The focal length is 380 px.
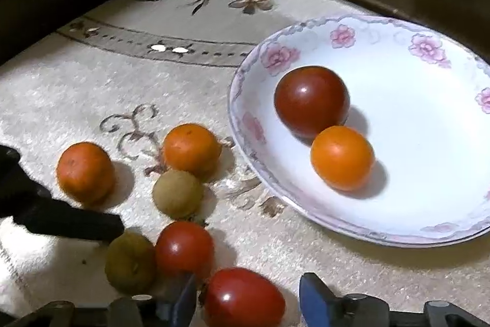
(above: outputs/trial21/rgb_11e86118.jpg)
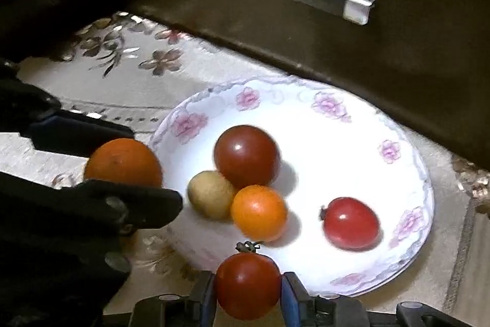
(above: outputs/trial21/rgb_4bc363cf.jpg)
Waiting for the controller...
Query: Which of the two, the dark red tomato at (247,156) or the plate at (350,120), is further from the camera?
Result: The plate
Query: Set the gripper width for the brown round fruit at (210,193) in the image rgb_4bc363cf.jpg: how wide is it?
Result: Roughly 2.8 centimetres
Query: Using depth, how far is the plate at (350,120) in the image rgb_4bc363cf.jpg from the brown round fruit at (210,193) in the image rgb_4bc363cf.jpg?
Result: Roughly 12.8 centimetres
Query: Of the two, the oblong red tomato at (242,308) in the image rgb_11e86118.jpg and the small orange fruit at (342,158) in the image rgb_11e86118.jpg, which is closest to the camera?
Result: The oblong red tomato
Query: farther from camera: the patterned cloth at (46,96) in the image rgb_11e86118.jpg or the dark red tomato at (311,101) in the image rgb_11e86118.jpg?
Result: The patterned cloth
